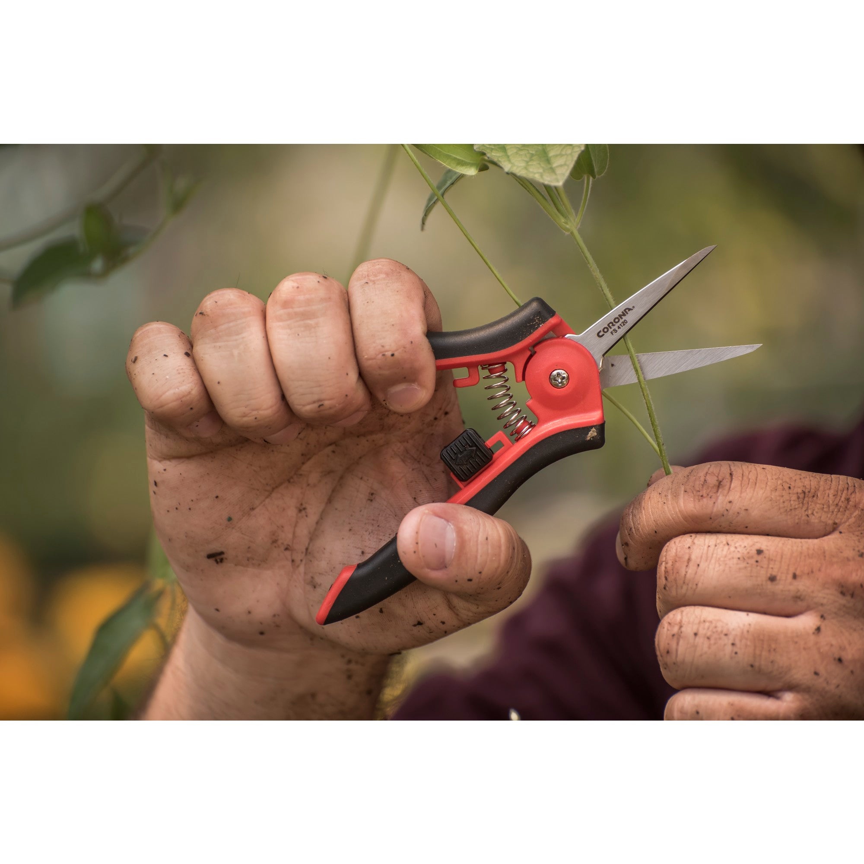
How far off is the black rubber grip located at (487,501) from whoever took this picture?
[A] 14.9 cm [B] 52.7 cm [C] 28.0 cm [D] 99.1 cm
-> [C]
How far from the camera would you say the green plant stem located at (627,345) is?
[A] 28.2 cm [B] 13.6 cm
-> [A]
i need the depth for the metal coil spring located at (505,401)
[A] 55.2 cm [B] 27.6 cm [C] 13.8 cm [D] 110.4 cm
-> [B]
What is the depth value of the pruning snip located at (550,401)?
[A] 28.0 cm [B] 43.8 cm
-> [A]
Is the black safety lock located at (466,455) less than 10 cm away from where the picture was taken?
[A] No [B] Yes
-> [A]
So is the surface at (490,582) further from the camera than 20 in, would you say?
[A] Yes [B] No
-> [B]
